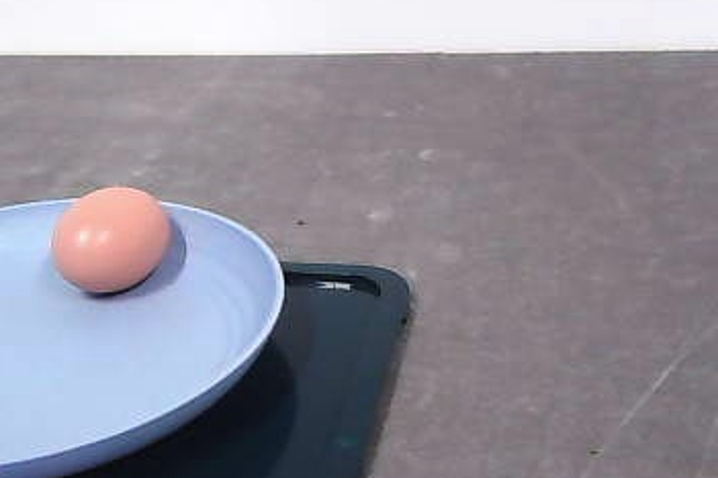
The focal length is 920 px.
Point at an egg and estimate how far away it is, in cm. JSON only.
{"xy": [113, 237], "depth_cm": 38.7}
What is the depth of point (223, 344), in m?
0.364
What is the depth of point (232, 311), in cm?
38.1
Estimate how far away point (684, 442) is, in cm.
31.7
